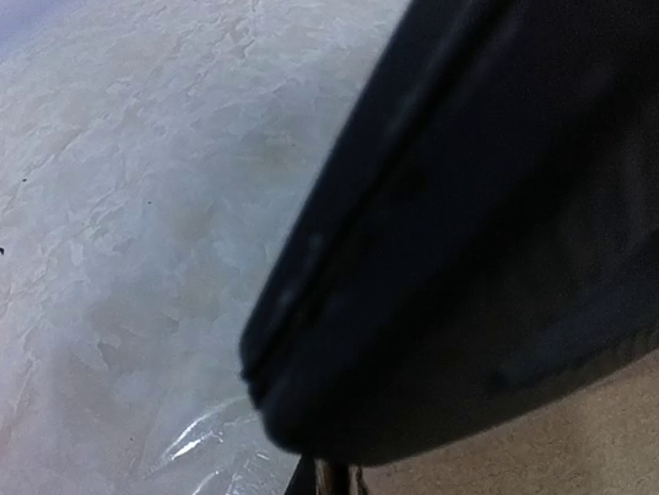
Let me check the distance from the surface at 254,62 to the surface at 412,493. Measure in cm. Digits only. 28.0
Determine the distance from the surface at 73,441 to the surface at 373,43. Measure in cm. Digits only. 31.5
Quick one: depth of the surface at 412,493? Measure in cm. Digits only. 14.0
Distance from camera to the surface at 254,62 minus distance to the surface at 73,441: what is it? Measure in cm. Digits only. 14.2
